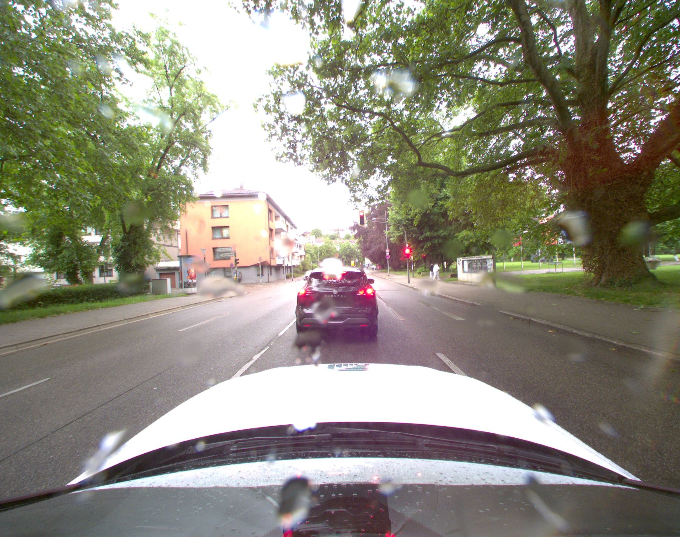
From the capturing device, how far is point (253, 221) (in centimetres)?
3389

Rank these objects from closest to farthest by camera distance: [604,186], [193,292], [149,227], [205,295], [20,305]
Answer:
[604,186] < [20,305] < [149,227] < [205,295] < [193,292]

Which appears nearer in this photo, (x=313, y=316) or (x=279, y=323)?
(x=313, y=316)

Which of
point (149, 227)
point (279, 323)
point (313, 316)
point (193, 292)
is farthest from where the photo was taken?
point (193, 292)

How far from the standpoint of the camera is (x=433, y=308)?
373 inches

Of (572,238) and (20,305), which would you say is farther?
(20,305)

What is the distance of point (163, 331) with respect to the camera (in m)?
7.31

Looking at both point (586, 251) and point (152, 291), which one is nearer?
point (586, 251)

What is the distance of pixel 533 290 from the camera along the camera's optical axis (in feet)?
36.4

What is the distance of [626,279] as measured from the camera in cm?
904

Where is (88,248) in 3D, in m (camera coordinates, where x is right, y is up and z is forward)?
(-18.68, 1.32, 18.50)

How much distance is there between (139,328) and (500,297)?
1313 centimetres

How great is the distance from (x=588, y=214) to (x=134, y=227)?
23678 millimetres

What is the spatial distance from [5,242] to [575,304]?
40.8 meters

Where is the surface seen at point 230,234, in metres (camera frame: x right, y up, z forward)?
(-15.11, 4.28, 33.76)

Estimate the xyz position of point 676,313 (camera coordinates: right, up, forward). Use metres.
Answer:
(7.71, -1.08, 5.92)

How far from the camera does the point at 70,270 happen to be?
17.6m

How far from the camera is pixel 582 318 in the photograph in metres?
6.25

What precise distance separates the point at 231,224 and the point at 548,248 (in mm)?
34343

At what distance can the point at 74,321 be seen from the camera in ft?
28.6

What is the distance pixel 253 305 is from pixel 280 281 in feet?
87.1

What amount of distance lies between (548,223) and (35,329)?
25.0 meters

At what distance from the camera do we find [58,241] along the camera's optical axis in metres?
18.2
